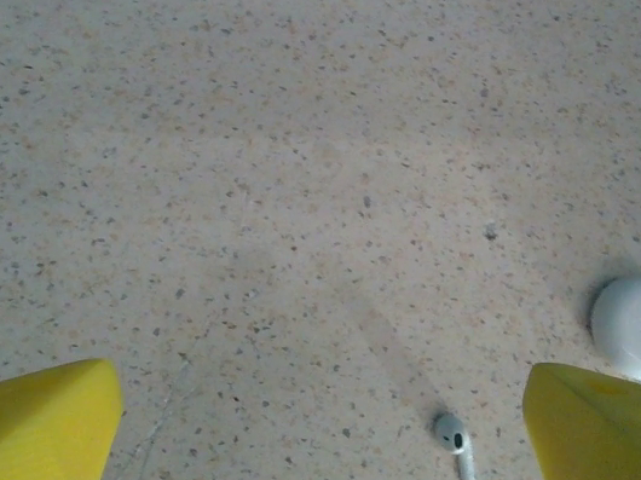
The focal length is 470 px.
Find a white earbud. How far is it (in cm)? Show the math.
Position in the image: (452, 435)
Edge pixels: (441, 416), (474, 474)
Span in the image = √((474 − 441)² + (474 − 416)²) = 67 px
Physical span ≈ 3.1 cm
Depth = focal length × physical span / span in the image = 470 × 3.1 / 67 = 21.7 cm
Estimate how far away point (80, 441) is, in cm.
8.5
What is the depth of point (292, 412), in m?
0.208
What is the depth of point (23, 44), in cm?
21.1
